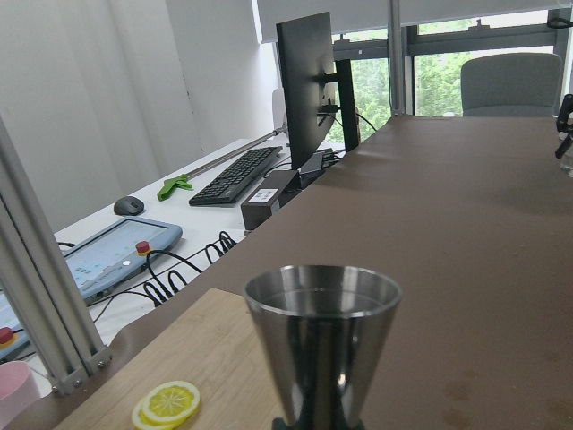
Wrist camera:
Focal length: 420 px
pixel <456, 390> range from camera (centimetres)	42.5
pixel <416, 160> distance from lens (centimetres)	100.8
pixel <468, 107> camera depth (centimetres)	218.5
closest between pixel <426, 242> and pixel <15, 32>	pixel <426, 242>
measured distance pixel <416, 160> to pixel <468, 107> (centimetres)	141.1
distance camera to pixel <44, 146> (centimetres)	233.9
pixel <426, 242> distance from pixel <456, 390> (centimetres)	29.3
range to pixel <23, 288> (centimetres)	43.1
